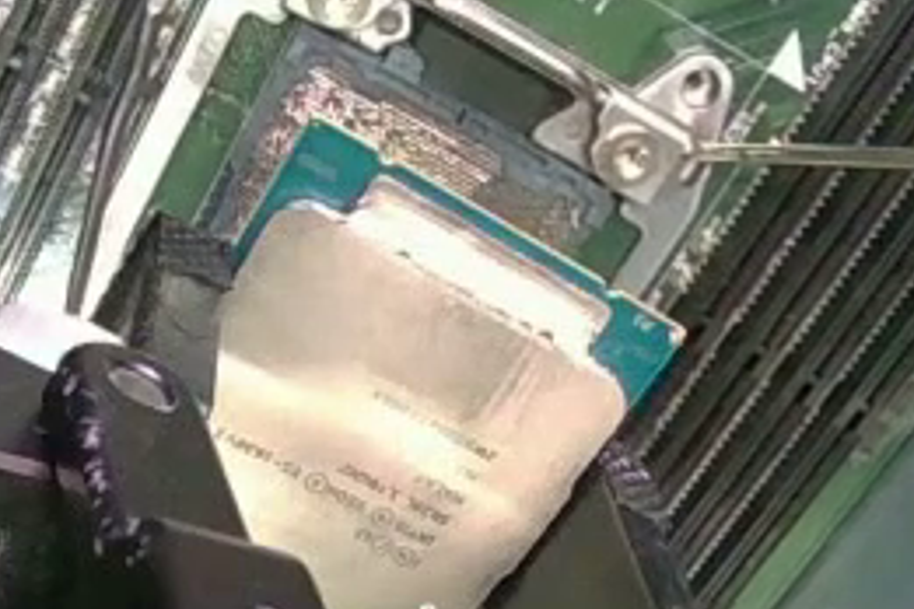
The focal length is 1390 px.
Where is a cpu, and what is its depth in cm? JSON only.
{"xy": [421, 442], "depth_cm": 14.7}
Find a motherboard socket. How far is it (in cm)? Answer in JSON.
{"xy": [449, 138], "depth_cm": 19.5}
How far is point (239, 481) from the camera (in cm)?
14.7
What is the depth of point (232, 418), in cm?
14.4
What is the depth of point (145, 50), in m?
0.192
